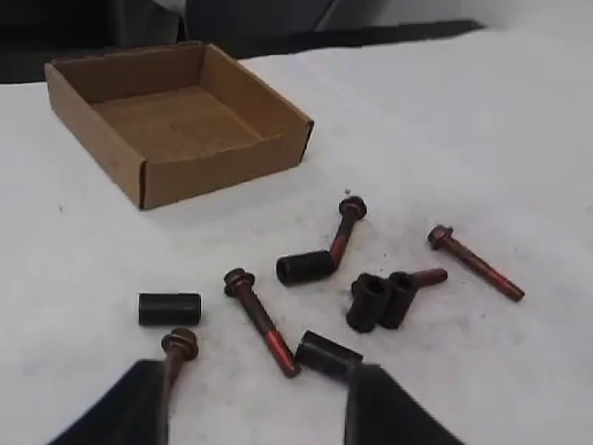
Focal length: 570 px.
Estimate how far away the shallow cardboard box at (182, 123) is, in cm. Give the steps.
Physical size ≈ 17.4 cm
Endpoints: (77, 138), (297, 107)
Apparent size = √((297 - 77)² + (138 - 107)²) = 222 px
Depth = focal length × physical size / apparent size = 570 × 17.4 / 222 = 44.7 cm
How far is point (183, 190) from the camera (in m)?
0.397
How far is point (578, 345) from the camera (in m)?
0.356
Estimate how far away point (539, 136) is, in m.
0.585
